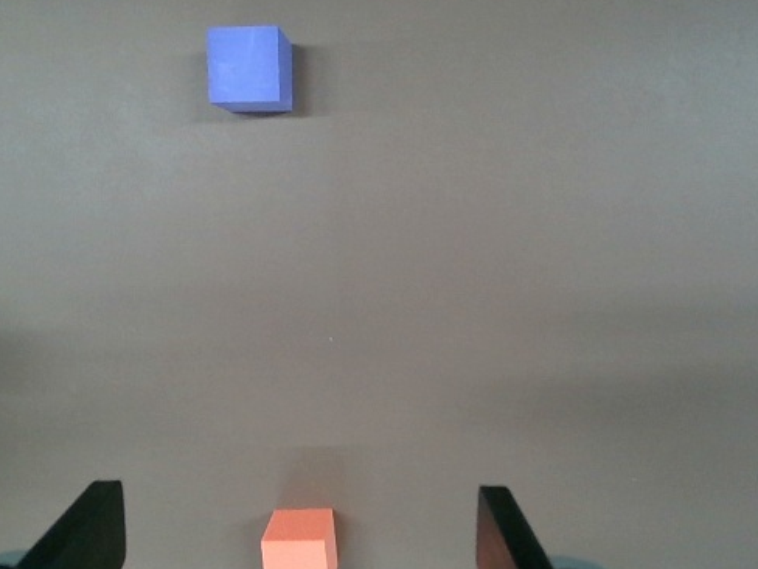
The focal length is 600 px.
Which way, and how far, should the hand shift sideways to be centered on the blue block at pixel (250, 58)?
Best guess: 63mm to the left.
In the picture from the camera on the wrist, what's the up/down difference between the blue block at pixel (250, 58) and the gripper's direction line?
Nudge it 199mm up.
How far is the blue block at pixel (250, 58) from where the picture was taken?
Maybe 489mm.
